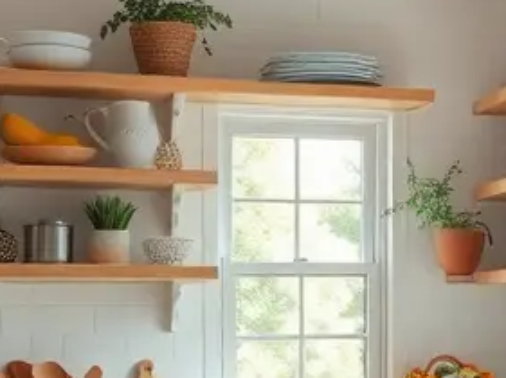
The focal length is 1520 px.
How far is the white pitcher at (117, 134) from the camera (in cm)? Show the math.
Edge pixels: (86, 128), (159, 128)
True size ~ 21.3 cm
Size in pixels = 159 - 86 = 73 px
Depth = focal length * true size / size in pixels = 1520 * 21.3 / 73 = 443.5 cm
